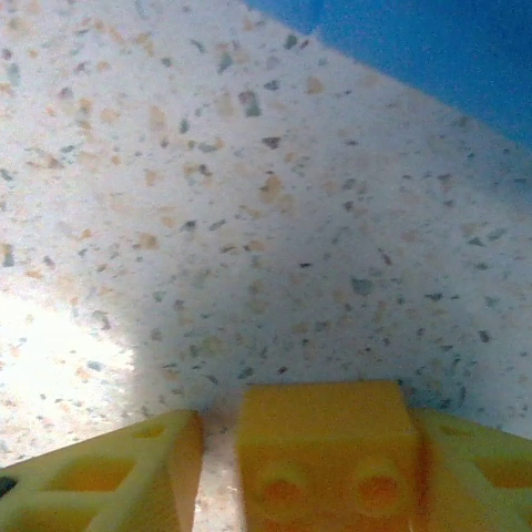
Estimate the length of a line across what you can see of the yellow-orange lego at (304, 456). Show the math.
Physical size ≈ 3.0 cm
Opposite edges: (238, 456), (416, 456)
Size in pixels = 416 - 238 = 178 px
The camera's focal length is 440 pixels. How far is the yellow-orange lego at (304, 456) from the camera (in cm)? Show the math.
Depth = focal length * physical size / size in pixels = 440 * 3.0 / 178 = 7.4 cm
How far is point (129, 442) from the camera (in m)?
0.07
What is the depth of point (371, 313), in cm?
8.7
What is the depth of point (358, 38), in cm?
7.5
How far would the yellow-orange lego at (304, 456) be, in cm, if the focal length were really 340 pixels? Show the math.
Depth = focal length * physical size / size in pixels = 340 * 3.0 / 178 = 5.7 cm
